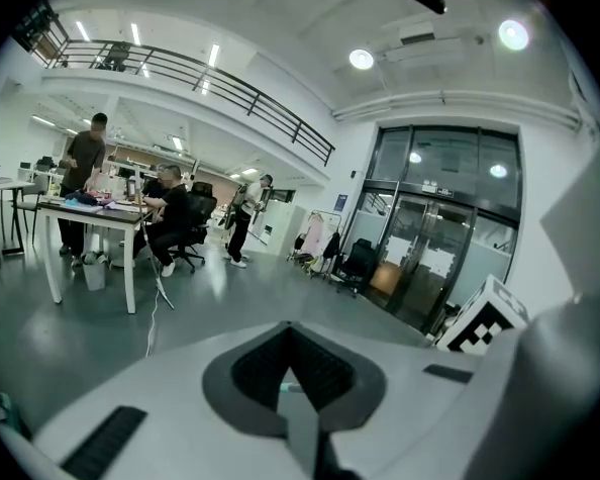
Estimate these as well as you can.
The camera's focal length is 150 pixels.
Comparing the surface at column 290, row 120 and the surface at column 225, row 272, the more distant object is the surface at column 290, row 120.
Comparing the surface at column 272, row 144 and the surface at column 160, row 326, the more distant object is the surface at column 272, row 144.
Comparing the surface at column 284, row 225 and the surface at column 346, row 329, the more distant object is the surface at column 284, row 225.
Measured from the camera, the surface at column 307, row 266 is 3.64 metres away.
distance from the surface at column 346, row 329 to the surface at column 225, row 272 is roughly 1.92 metres
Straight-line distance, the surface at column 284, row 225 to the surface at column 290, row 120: 2.77 metres.
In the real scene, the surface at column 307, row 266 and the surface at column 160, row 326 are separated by 3.10 metres, point to point.
